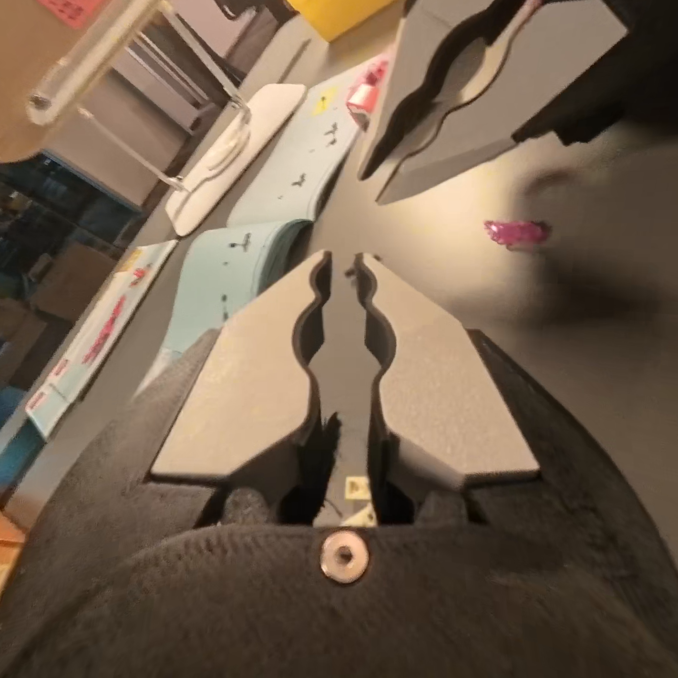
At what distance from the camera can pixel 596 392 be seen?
127 millimetres

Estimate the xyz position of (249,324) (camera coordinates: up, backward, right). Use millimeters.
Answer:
(4, -98, -23)

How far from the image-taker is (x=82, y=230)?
3.649 metres

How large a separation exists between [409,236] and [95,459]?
0.594 feet

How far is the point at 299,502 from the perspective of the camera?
0.179 m

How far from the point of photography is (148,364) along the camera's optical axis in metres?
0.346

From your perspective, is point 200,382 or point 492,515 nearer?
point 492,515

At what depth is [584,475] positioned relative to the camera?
0.066 m

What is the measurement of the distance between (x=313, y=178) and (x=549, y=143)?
0.569ft

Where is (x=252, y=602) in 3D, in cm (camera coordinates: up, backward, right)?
(-3.1, -5.1, -1.0)

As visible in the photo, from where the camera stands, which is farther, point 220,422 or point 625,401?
point 625,401

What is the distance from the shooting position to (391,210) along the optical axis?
0.230 m

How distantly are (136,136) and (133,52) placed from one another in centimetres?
98.4

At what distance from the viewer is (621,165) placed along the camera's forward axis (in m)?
0.150

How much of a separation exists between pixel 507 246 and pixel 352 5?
394 mm

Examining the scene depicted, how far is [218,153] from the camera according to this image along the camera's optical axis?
1.541 feet

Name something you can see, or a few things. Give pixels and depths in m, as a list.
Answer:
- grey table [634,432]: 0.117 m
